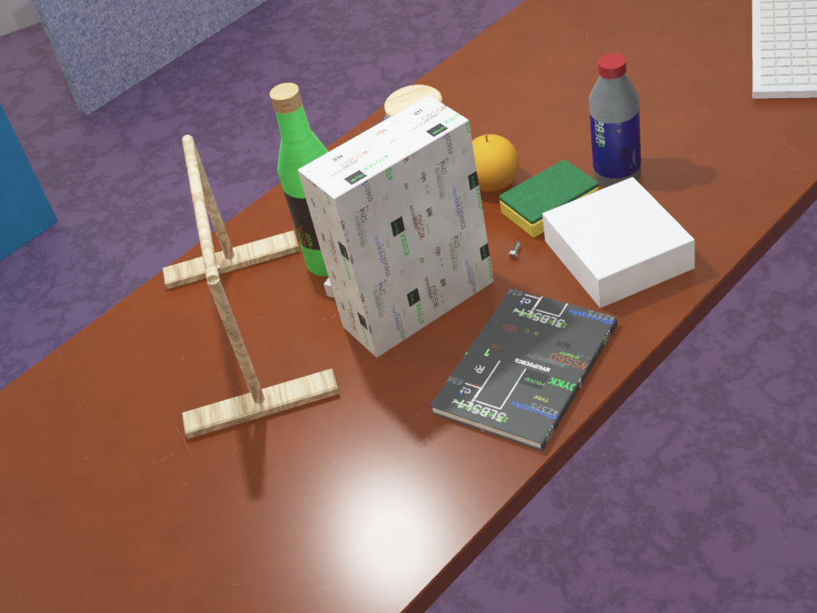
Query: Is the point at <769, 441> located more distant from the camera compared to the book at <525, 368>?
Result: yep
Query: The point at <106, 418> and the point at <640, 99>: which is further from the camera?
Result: point at <640, 99>
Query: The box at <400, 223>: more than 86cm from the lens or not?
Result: yep
